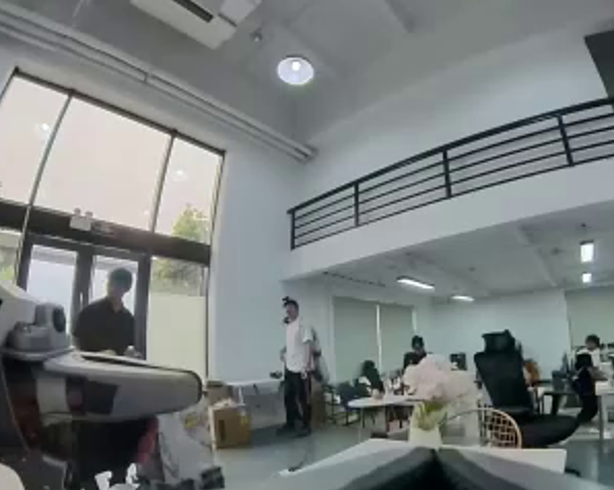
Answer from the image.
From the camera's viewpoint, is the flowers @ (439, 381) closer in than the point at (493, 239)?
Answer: yes
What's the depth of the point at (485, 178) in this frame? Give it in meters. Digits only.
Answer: 3.49
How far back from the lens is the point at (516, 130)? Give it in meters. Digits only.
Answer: 3.28
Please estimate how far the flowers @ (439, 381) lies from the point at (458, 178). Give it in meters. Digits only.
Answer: 3.91
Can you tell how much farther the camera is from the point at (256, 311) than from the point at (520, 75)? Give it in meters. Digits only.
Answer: 2.13
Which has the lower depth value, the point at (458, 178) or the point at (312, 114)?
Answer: point at (458, 178)
